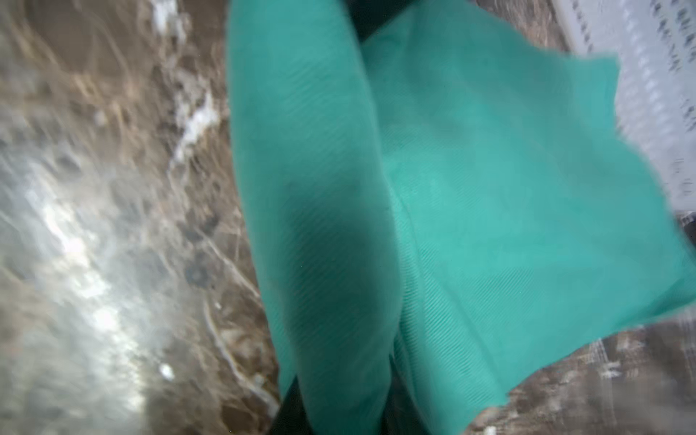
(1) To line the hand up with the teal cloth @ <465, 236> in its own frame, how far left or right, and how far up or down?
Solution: 6.5 cm to the right, 2.1 cm up
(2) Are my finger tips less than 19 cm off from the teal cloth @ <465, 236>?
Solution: yes
